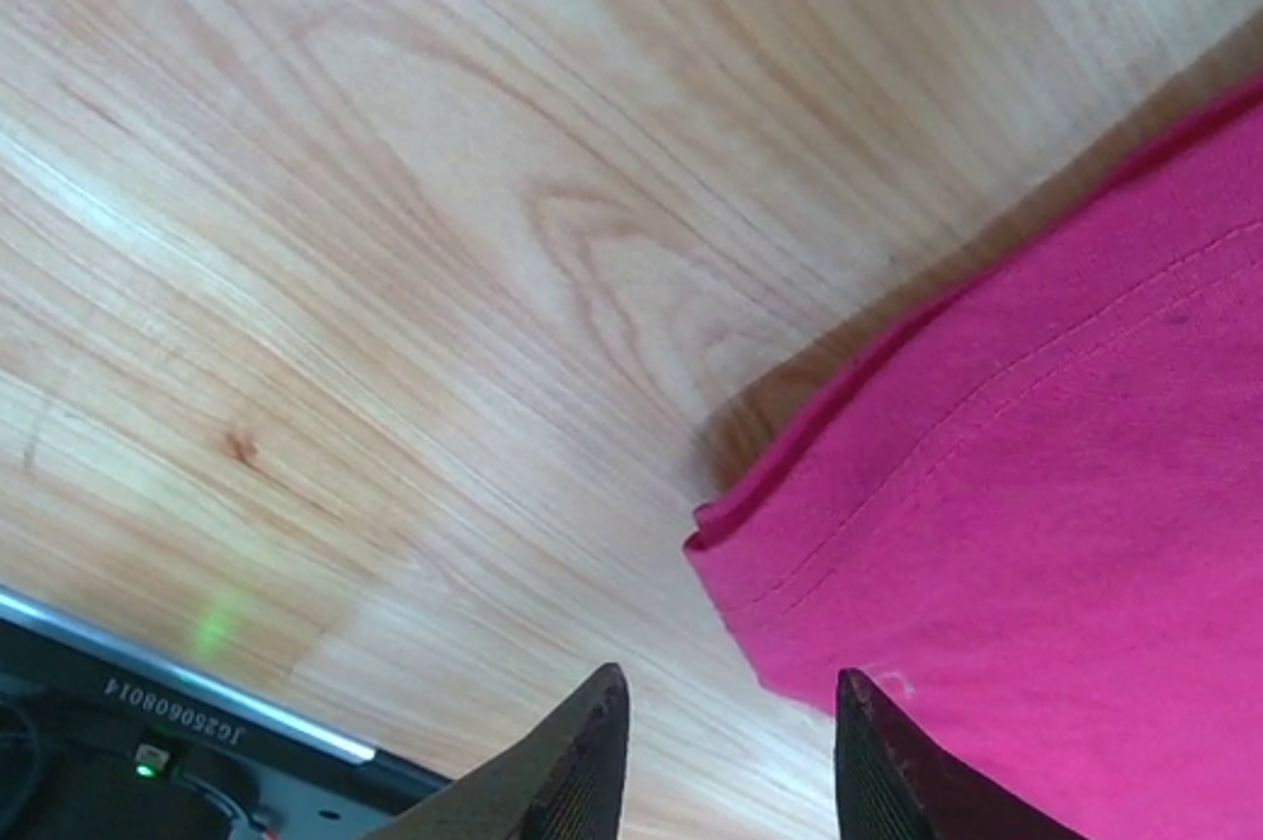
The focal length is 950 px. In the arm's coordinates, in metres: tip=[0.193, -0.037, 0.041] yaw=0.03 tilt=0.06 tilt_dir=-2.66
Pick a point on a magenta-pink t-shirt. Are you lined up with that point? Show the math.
Magenta-pink t-shirt: at (1142, 508)
Going straight down, the gripper lands at: (737, 580)
Gap right in the picture ≈ 0.066 m
Gap up in the picture ≈ 0.012 m
Picture right, in the arm's axes = (cos(yaw), sin(yaw)) = (cos(0.03), sin(0.03)) = (1.000, 0.030)
Picture up, in the arm's axes = (-sin(yaw), cos(yaw)) = (-0.030, 1.000)
Move = gap right · picture right + gap up · picture up = 0.066 · (1.000, 0.030) + 0.012 · (-0.030, 1.000) = (0.066, 0.014) m
Goal = tip + move = (0.193, -0.037) + (0.066, 0.014) = (0.259, -0.023) m
Distance to move = √(0.066² + 0.014²) = 0.067 m
Lined up (within 0.02 m)? 0.067 ≥ 0.02, so no
